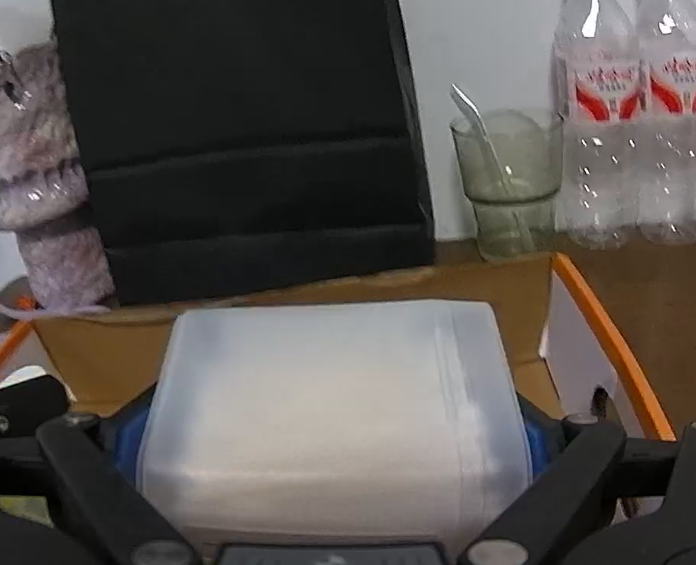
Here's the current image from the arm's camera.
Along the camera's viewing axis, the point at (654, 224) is 419 mm out.
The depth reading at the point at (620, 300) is 363 mm.
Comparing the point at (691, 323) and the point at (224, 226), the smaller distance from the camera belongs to the point at (691, 323).
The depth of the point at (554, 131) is 385 mm.
